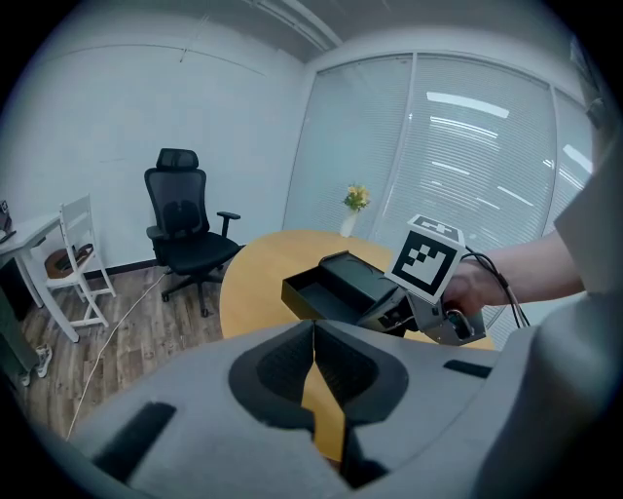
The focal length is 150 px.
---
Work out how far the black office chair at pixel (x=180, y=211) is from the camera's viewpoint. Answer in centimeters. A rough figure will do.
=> Around 95 cm.
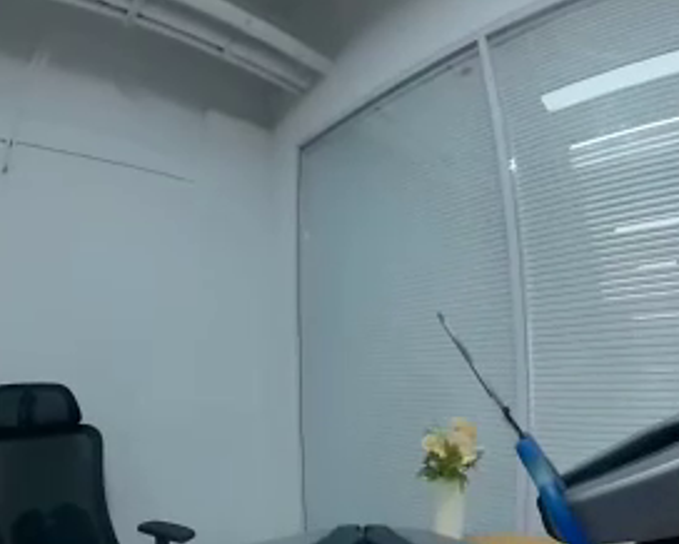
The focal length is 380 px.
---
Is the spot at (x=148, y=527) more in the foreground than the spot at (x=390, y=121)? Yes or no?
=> Yes.
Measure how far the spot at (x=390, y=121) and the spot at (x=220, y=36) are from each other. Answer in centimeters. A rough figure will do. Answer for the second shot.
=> Around 94 cm.
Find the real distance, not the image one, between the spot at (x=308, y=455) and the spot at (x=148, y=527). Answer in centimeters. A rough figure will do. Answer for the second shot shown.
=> Around 83 cm.
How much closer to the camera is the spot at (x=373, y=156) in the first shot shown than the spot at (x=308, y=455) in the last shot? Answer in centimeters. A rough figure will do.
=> 68 cm.
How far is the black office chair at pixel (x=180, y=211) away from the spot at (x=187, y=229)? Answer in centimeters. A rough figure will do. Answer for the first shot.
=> Around 17 cm.
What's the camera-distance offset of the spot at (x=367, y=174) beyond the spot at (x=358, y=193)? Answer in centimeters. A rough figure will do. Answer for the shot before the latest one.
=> Around 32 cm.
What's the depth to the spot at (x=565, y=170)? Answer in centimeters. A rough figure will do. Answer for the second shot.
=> Around 106 cm.
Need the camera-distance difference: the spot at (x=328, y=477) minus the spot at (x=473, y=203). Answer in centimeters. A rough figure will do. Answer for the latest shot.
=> Around 28 cm.
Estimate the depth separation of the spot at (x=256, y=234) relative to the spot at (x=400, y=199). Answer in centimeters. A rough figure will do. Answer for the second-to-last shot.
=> Around 87 cm.
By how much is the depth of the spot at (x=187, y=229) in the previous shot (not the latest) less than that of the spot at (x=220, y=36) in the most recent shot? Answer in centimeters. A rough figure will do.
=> 69 cm.
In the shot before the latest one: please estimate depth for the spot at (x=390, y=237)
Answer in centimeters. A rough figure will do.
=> Around 103 cm.
